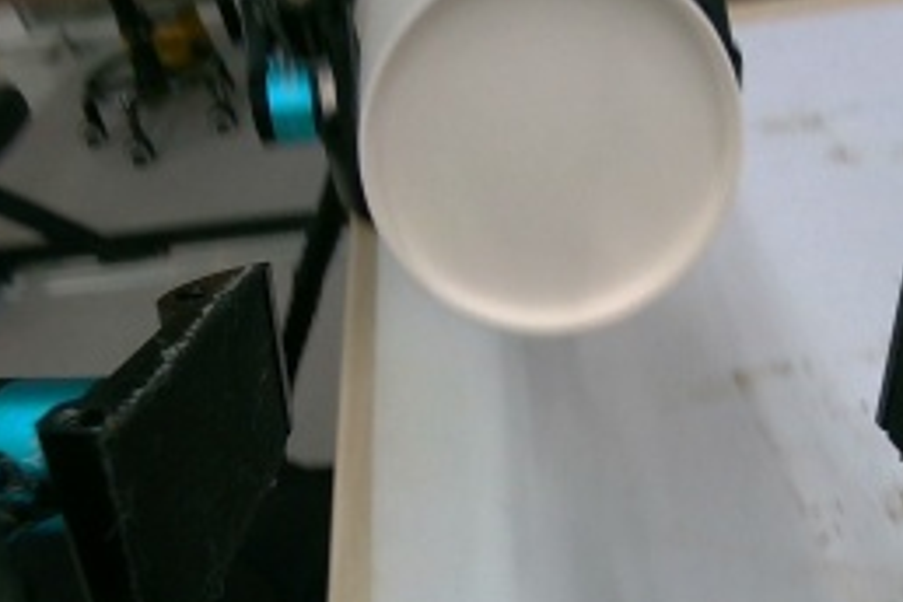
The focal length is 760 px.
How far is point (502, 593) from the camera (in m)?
0.237
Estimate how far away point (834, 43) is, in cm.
49.1
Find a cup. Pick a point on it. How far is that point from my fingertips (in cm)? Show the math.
Where the fingertips would meet: at (584, 390), depth ≈ 11.2 cm
Cup: at (554, 106), depth ≈ 11.3 cm
Ahead = object depth − fingertip depth = 11.3 − 11.2 = 0.1 cm
Right of the fingertips ≈ -0.4 cm
Down from the fingertips ≈ -4.2 cm
Straight-line distance = √(ahead² + right² + down²) = √(0.1² + (-0.4)² + (-4.2)²) = 4.2 cm
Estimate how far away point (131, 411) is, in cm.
6.7
